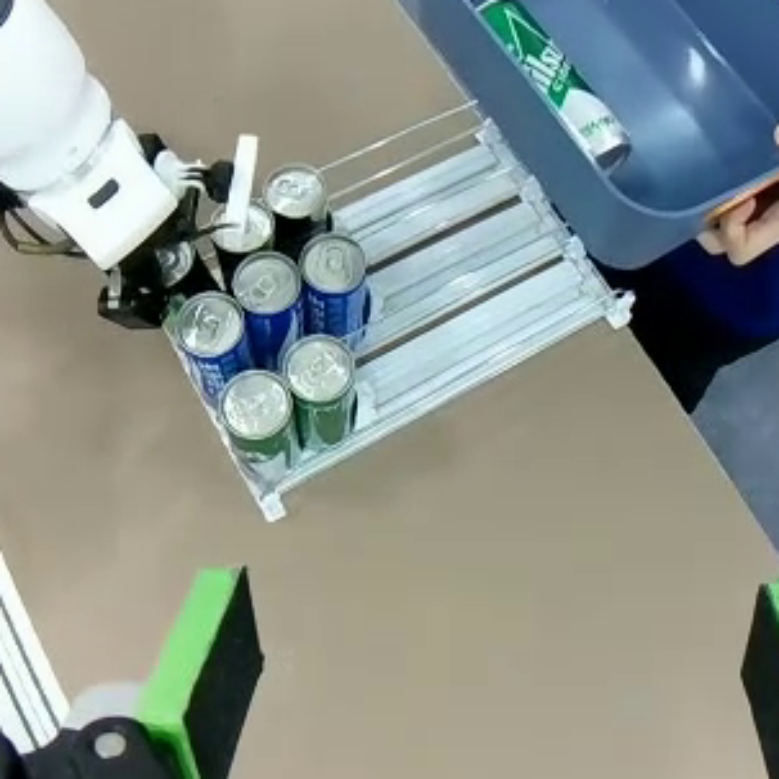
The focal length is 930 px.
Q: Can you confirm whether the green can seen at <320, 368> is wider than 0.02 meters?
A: Yes
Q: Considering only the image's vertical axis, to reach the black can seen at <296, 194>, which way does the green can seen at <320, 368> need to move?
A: Up
